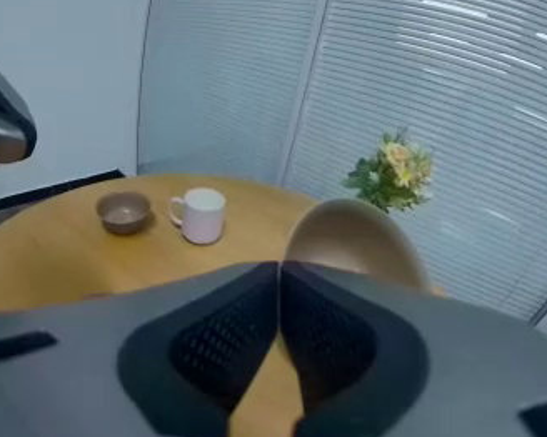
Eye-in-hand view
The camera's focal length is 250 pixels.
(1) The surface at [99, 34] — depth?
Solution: 38.1 in
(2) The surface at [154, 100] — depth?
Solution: 49.3 in
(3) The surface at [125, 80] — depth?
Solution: 49.0 in
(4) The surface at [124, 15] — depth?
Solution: 38.5 in
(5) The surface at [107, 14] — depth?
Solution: 36.2 in
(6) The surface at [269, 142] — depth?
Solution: 37.4 in
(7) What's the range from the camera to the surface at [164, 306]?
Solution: 2.8 in
